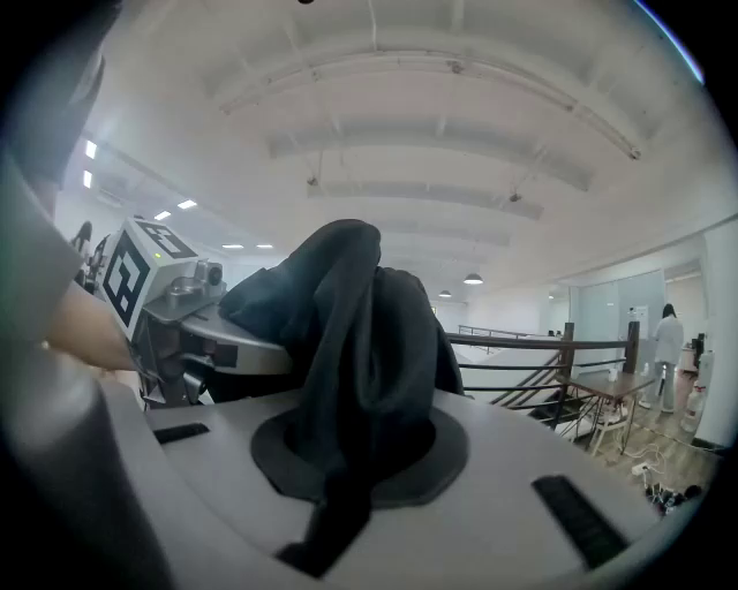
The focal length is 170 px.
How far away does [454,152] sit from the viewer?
7.004 feet

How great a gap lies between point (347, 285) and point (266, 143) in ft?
11.983

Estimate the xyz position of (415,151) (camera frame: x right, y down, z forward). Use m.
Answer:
(0.746, -2.303, 2.307)

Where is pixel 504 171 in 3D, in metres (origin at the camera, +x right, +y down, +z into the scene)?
(2.260, -2.061, 2.119)

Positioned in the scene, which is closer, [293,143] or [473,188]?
[293,143]

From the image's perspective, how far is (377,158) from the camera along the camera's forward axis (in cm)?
258.6

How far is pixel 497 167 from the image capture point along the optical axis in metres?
2.111

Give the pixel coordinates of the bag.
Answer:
(359, 347)

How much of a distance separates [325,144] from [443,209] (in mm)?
2742

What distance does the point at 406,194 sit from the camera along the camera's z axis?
3405 millimetres

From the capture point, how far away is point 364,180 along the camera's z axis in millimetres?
3191

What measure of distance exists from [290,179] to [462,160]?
3260mm

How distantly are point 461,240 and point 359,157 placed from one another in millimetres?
3291

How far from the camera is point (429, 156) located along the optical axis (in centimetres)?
234.0

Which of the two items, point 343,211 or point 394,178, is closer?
point 394,178

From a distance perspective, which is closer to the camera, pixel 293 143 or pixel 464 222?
pixel 293 143

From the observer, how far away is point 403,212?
3948mm

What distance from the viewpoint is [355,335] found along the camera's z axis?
8.3cm
